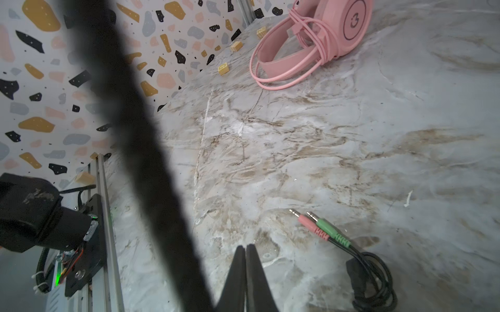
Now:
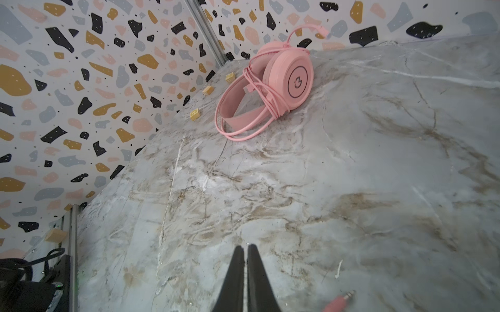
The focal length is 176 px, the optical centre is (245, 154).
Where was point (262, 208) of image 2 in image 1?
[310, 148]
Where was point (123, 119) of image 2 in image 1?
[148, 72]
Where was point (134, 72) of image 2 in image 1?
[161, 20]
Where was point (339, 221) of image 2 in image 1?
[406, 156]
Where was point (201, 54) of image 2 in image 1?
[229, 9]
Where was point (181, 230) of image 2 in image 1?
[217, 170]
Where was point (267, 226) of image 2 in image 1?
[317, 164]
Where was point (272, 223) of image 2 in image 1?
[323, 161]
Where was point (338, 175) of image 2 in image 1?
[403, 114]
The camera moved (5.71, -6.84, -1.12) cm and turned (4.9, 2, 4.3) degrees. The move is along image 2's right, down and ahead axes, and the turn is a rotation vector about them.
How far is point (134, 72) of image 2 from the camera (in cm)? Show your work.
Same point in image 1: (161, 20)
Lens distortion: small, but non-square pixels can throw off triangulation
Estimated depth ≈ 58.7 cm
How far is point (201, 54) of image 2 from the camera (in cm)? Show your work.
Same point in image 1: (229, 9)
Lens distortion: small, but non-square pixels can throw off triangulation
Estimated depth ≈ 71.3 cm
